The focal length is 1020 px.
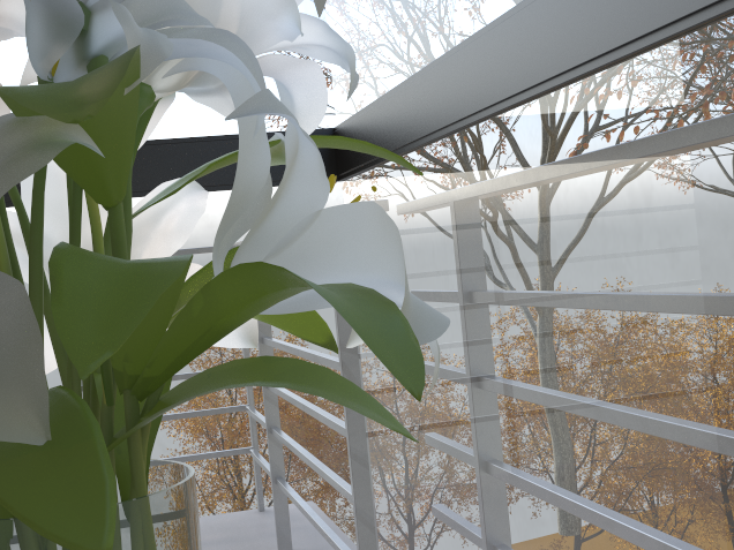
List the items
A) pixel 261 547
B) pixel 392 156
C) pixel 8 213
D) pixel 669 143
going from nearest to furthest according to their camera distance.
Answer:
pixel 392 156 < pixel 8 213 < pixel 669 143 < pixel 261 547

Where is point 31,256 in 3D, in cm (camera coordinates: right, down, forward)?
(-17, -1, 52)

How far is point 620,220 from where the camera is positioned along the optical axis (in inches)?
112

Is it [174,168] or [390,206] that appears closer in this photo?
[174,168]

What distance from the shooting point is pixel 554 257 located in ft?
9.34

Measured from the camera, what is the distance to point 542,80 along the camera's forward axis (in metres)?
0.96

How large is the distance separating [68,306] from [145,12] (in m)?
0.22

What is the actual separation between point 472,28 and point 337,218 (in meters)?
2.74

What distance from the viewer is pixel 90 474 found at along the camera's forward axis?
1.23 feet

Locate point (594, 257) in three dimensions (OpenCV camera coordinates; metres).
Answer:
(0.63, -0.05, 2.88)

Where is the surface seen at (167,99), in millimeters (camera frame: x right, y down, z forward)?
(-130, -114, 661)

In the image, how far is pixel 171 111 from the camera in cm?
426

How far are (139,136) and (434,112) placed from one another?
2.20 ft

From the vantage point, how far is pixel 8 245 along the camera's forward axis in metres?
0.55

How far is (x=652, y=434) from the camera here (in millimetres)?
4510

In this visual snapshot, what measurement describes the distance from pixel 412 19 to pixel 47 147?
19.6 meters

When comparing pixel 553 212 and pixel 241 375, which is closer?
pixel 241 375

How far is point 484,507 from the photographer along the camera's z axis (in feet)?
16.6

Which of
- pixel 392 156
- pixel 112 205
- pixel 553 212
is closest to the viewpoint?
pixel 112 205

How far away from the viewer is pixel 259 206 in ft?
1.88

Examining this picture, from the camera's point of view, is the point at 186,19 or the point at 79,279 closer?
the point at 79,279

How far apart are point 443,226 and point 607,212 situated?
1.88 ft

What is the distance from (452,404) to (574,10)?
2.53m
